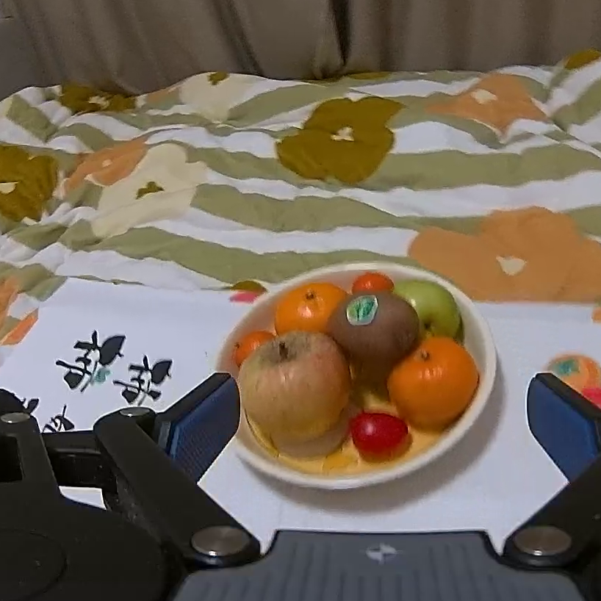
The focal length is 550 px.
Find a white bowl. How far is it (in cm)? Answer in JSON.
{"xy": [479, 342], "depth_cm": 37.1}
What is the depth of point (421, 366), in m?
0.336
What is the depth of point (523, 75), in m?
1.211
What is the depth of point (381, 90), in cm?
121.1
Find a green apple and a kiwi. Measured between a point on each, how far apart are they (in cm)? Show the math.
Green apple: pixel (438, 312), depth: about 37.5 cm
Kiwi: pixel (377, 328), depth: about 33.4 cm
Gap in the image plane: about 4.2 cm
Depth gap = 37.5 - 33.4 = 4.1 cm
Distance = sqrt(gap in the image plane^2 + depth gap^2) = sqrt(4.2^2 + 4.1^2) = 5.9 cm
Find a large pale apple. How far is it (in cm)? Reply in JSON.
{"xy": [295, 382], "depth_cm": 31.7}
